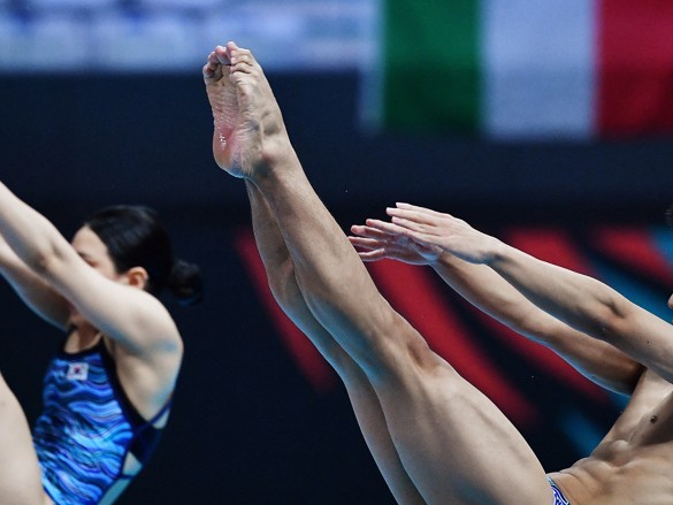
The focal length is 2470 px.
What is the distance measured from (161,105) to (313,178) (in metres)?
0.93

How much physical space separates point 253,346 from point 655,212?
2.39 m

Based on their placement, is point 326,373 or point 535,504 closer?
point 535,504

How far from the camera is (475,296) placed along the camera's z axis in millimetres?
6952

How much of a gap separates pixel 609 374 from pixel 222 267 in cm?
621

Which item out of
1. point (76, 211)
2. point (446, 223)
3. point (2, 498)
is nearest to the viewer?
point (446, 223)

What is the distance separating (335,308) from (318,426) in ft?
24.9

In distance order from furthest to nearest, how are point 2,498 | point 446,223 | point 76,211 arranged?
point 76,211 > point 2,498 > point 446,223

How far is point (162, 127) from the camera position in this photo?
13.6 meters

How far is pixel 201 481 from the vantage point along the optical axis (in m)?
13.5

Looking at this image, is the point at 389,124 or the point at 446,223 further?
the point at 389,124

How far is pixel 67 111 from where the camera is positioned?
1348cm

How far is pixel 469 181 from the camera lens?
13.9 m

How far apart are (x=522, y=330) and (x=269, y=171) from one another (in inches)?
49.0

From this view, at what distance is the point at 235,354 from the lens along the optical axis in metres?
13.7

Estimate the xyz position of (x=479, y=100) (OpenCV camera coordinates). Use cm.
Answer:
(80, -85, 1382)

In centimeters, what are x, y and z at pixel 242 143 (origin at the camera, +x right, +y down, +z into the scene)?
(-24, -28, 625)

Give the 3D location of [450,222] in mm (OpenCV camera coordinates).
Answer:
(287, -75, 6223)

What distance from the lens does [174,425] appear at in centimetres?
1355

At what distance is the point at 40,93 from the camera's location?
13447 mm

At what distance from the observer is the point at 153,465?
1346cm

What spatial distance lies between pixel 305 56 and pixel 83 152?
1.94m

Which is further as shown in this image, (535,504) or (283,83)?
(283,83)
